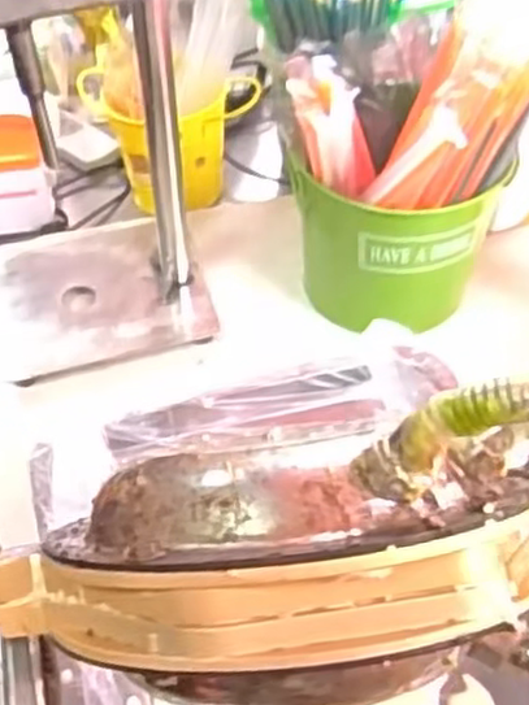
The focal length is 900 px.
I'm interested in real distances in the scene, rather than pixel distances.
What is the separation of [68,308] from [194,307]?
109mm

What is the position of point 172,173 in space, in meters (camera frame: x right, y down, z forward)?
(-0.074, -0.141, 0.708)

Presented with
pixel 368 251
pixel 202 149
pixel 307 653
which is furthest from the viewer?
pixel 202 149

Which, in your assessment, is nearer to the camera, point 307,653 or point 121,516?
point 307,653

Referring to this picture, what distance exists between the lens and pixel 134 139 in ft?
2.615

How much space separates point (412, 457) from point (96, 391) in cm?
46.0

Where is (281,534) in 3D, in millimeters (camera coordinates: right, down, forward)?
(5, 58, 287)

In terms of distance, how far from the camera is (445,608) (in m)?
0.284

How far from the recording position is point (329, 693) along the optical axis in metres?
0.295

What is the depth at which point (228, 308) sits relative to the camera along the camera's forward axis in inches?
29.22

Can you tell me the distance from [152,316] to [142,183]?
0.591 feet

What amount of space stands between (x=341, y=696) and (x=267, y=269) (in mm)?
530

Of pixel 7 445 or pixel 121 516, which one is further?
pixel 7 445

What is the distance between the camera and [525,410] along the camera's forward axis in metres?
0.270

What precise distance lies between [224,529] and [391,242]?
399mm

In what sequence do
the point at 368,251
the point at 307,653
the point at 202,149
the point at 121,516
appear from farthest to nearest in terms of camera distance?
the point at 202,149
the point at 368,251
the point at 121,516
the point at 307,653

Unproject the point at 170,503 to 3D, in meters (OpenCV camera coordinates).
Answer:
(-0.032, 0.052, 0.304)

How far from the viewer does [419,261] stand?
668 mm

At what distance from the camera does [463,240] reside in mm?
669

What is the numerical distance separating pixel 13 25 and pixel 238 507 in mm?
390

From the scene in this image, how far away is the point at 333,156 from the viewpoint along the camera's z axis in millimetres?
615

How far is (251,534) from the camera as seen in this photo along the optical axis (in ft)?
0.947

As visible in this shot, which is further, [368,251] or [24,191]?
[24,191]
